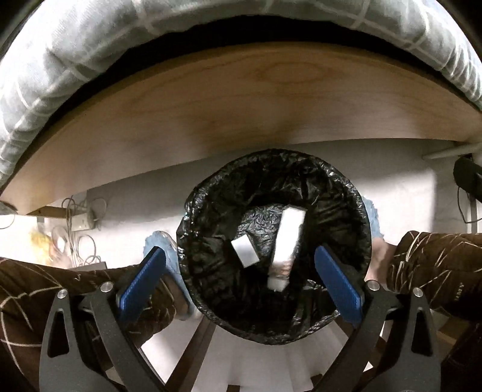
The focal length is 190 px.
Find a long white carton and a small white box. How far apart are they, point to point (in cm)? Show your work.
Long white carton: at (288, 238), depth ≈ 37.4 cm
Small white box: at (245, 252), depth ≈ 40.9 cm
Difference across the image ≈ 9.7 cm
Depth difference = 40.9 − 37.4 = 3.5 cm
Total distance = √(difference across the image² + depth difference²) = √(9.7² + 3.5²) = 10.3 cm
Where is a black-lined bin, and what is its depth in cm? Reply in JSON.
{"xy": [355, 211], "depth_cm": 22.9}
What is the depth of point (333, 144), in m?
0.47
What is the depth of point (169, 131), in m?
0.16
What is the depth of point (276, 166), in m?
0.25
